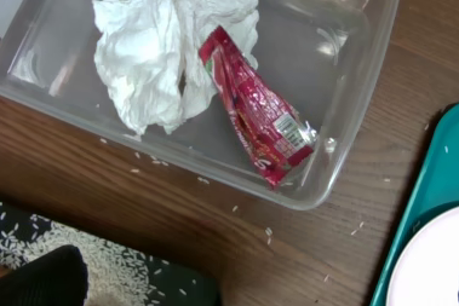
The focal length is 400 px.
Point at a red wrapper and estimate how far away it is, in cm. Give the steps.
Location: (275, 136)
Edge pixels: (202, 47), (296, 164)
Size in pixels = √((296 − 202)² + (164 − 47)²) = 150 px
True size ≈ 13.0 cm
Distance from the camera = focal length × true size / size in pixels = 400 × 13.0 / 150 = 34.7 cm
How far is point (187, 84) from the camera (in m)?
0.346
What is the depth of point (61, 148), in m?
0.362
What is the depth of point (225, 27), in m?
0.352
